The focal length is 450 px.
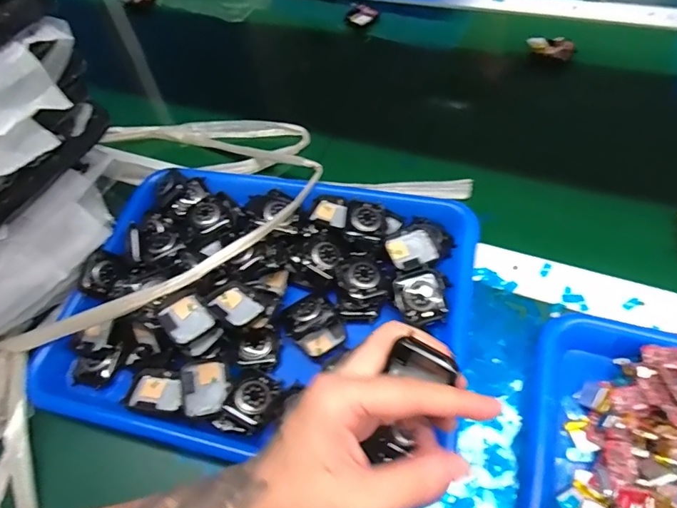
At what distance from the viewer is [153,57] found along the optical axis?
37.24 inches

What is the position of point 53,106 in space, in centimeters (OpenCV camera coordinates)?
(-19.9, -10.3, 30.8)

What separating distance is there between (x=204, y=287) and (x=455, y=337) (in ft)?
0.679

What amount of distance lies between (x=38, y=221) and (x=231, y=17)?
0.638 metres

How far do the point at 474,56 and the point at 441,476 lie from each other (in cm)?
105.9

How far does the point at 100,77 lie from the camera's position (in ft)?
3.026

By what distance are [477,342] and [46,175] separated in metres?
0.365

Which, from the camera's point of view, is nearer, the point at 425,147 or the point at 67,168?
the point at 67,168

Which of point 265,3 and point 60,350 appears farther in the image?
point 265,3

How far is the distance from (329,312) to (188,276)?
0.116 metres

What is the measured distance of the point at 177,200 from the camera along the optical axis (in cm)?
43.2

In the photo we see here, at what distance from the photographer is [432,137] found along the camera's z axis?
1.193m

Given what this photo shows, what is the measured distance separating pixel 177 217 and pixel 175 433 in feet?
0.657

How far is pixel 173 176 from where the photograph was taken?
0.440 metres

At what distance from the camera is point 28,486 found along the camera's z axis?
330 millimetres

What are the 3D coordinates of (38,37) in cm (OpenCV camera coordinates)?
(-20.7, -14.9, 30.3)

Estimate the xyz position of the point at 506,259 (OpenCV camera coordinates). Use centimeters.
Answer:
(14.8, 0.5, 40.0)

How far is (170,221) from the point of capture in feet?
1.412

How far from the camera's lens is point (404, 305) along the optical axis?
0.360 metres

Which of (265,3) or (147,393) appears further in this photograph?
(265,3)

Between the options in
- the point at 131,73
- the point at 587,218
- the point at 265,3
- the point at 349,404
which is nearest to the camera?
the point at 349,404

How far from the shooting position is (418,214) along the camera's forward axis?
40.9 cm

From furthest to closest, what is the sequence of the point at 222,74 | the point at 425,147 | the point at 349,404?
the point at 425,147, the point at 222,74, the point at 349,404
